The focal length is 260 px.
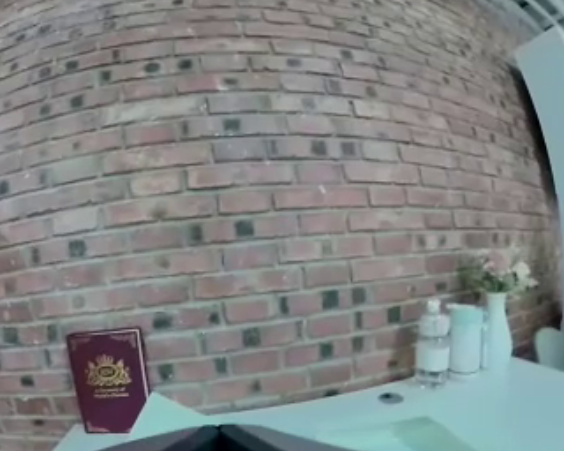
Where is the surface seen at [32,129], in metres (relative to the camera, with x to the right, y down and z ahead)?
(-0.546, -0.264, 0.449)

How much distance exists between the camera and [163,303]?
0.479 meters

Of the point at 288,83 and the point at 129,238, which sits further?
the point at 288,83

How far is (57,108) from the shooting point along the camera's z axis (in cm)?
47.6

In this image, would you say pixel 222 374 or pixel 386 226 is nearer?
pixel 222 374

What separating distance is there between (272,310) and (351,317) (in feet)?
0.637

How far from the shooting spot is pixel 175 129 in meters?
0.549

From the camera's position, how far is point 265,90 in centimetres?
62.9

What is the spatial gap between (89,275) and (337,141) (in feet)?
2.091

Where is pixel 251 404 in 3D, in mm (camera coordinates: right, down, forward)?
(-51, 389, 496)

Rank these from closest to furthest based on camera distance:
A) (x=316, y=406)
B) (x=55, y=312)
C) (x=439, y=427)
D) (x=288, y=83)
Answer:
(x=439, y=427) → (x=55, y=312) → (x=316, y=406) → (x=288, y=83)

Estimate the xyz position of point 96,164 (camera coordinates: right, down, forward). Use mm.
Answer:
(-382, -150, 484)

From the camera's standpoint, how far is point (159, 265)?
49.0 cm

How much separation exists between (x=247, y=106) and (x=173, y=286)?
1.427 feet

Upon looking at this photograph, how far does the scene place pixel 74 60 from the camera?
0.506 m

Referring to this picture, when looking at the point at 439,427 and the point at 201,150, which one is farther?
the point at 201,150

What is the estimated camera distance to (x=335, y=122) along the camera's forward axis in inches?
26.41

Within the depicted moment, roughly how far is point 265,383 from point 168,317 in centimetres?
25.9

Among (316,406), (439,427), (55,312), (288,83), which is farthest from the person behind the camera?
(288,83)

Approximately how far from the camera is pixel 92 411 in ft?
1.130

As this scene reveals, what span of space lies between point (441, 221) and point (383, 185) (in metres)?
0.210

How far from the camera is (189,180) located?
0.539 metres

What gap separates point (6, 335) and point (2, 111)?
1.832 ft
